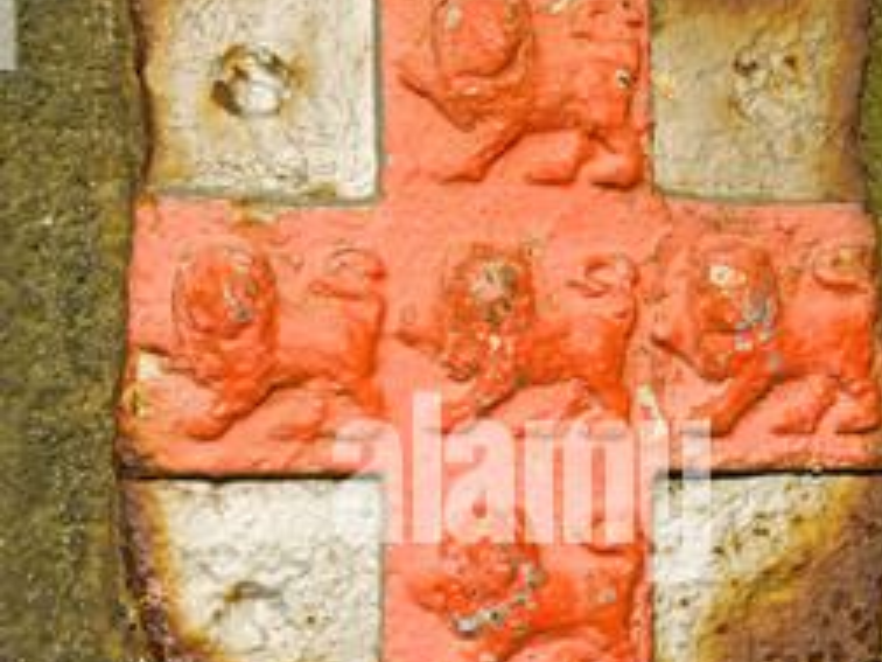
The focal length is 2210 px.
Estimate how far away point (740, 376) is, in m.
0.85
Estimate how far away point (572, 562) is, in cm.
84.6
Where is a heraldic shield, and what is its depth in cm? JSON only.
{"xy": [502, 348], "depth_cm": 83.0}
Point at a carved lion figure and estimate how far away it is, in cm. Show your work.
Pixel: (537, 78)
Endpoints: (404, 57), (631, 106)
Size in pixels = sqrt((631 - 404)^2 + (106 - 57)^2) = 232 px
Actual size: about 8.8 cm
Depth = focal length * actual size / size in pixels = 2210 * 8.8 / 232 = 83.8 cm
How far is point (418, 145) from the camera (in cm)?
83.2
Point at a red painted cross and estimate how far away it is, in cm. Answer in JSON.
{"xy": [505, 331], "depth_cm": 82.8}
